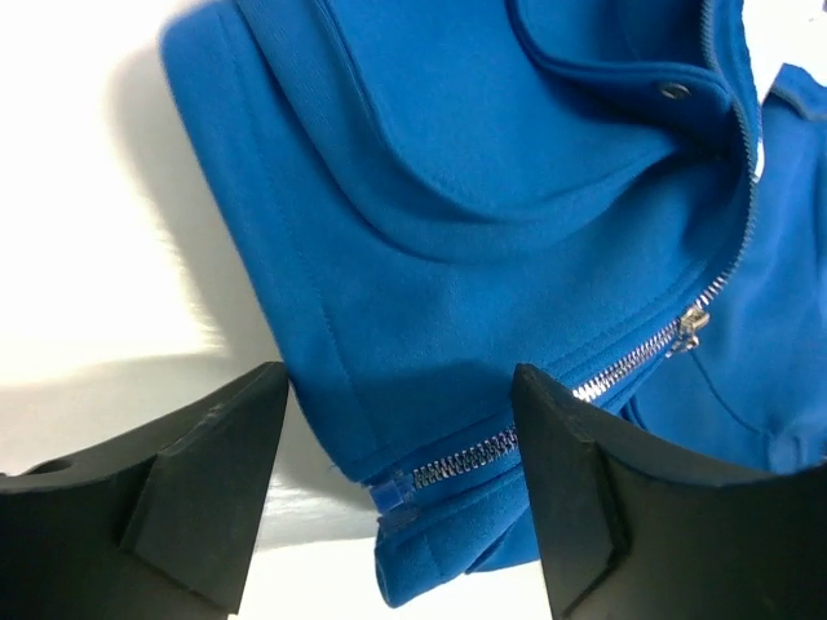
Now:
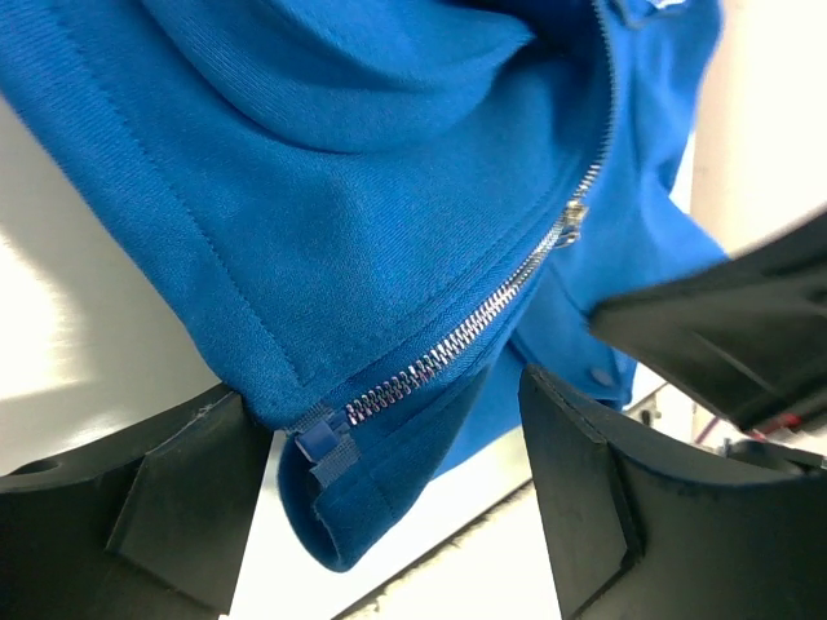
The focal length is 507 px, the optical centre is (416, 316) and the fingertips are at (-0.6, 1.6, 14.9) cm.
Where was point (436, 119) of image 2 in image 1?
[539, 238]
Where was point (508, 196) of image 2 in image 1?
[607, 303]
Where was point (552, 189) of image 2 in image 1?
[664, 295]
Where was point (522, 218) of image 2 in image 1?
[617, 325]
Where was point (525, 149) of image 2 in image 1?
[641, 255]
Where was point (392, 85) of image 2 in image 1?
[492, 221]
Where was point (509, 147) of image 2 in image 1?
[624, 254]
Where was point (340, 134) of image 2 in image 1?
[447, 250]
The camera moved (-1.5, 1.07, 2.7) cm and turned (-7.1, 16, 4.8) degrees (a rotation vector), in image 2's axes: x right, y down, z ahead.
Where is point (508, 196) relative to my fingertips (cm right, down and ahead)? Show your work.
Same point in image 1: (607, 303)
Lens distortion: small
Corrected for the turn = (607, 303) rotated by (7.1, -16, -4.8) degrees = (454, 233)
Shift in x = 454 - 508 = -54 px
Pixels from centre = 454 - 416 = 38 px
Depth = (focal length × move right - pixels from centre × move ahead) / shift = (507 × (-1.5) - 38 × 2.7) / (-54) = (-760.5 - 102.6) / (-54) = -863.1 / (-54) = 16.0 cm
Right of the camera = (x - centre x) × depth / focal length = (508 - 416) × 16.0 / 507 = 2.9 cm
Down from the camera = (y - centre y) × depth / focal length = (196 - 316) × 16.0 / 507 = -3.8 cm
From the fingertips = (right, down, depth) - fingertips = (2.9, -3.8, 16.0) - (-0.6, 1.6, 14.9) = (3.5, -5.4, 1.1) cm
If I closed now, would that point be between the fingertips? no
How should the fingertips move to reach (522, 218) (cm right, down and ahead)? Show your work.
Same point in image 1: (617, 325)
Lens distortion: small
Corrected for the turn = (617, 325) rotated by (7.1, -16, -4.8) degrees = (464, 253)
Shift in x = 464 - 522 = -58 px
Pixels from centre = 464 - 416 = 48 px
Depth = (focal length × move right - pixels from centre × move ahead) / shift = (507 × (-1.5) - 48 × 2.7) / (-58) = (-760.5 - 129.6) / (-58) = -890.1 / (-58) = 15.3 cm
Right of the camera = (x - centre x) × depth / focal length = (522 - 416) × 15.3 / 507 = 3.2 cm
Down from the camera = (y - centre y) × depth / focal length = (218 - 316) × 15.3 / 507 = -3.0 cm
From the fingertips = (right, down, depth) - fingertips = (3.2, -3.0, 15.3) - (-0.6, 1.6, 14.9) = (3.8, -4.6, 0.4) cm
If I closed now, would that point be between the fingertips? no
